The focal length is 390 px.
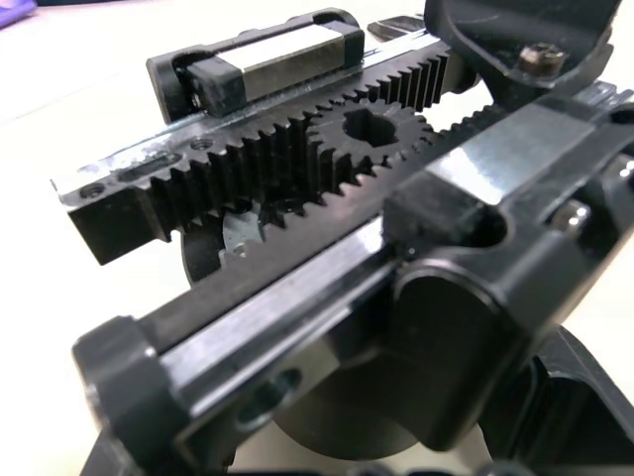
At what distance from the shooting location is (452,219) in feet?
0.12

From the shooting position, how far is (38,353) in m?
0.10

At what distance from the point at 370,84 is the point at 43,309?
114mm

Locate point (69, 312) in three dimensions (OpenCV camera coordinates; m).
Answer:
(-0.073, 0.023, 0.114)

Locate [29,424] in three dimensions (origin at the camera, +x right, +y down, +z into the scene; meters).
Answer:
(-0.068, 0.044, 0.091)

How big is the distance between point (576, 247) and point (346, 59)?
4.9 centimetres

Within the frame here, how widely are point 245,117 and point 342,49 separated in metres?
0.02

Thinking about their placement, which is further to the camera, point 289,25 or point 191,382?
point 289,25

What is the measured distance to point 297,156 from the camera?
0.06 metres

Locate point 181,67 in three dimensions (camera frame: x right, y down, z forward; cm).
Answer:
(-2.1, -2.6, 6.0)

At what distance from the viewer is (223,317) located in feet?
0.12

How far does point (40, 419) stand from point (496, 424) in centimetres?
10.1

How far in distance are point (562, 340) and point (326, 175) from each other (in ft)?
0.16

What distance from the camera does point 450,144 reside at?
2.21 inches

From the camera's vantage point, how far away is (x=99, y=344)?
0.03 m

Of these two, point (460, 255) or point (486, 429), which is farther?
point (486, 429)

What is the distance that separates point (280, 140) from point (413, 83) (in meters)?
0.03

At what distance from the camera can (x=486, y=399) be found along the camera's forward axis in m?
0.04

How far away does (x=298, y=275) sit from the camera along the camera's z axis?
0.135ft

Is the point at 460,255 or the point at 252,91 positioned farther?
the point at 252,91

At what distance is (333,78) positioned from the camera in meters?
0.07
